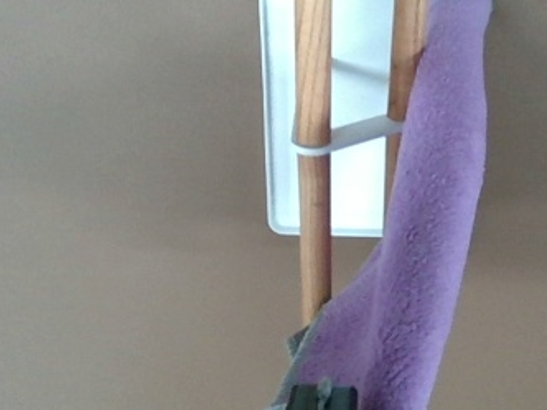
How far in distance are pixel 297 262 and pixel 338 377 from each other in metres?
0.289

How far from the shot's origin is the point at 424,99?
0.726 ft

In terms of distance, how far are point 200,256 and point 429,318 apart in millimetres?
317

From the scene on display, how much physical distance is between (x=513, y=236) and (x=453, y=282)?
283 millimetres

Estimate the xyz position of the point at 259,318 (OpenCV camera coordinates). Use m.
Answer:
(-0.009, 0.086, 0.490)

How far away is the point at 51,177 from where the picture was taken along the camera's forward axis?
450 mm

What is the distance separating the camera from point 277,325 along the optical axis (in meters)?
0.490

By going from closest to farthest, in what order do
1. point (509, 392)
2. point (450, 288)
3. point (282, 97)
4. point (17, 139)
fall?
point (450, 288)
point (282, 97)
point (17, 139)
point (509, 392)

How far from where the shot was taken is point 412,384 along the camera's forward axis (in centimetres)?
15.6

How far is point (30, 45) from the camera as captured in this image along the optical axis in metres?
0.406

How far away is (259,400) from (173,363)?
0.077 metres

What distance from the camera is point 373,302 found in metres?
0.178

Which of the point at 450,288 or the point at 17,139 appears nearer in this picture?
the point at 450,288

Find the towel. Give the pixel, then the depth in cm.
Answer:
(432, 249), 17.4 cm

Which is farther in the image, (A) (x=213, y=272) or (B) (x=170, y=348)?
(B) (x=170, y=348)

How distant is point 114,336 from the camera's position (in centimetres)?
51.4

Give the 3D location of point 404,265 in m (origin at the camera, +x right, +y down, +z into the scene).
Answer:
(0.036, 0.017, 0.173)

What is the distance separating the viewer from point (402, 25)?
0.270 meters
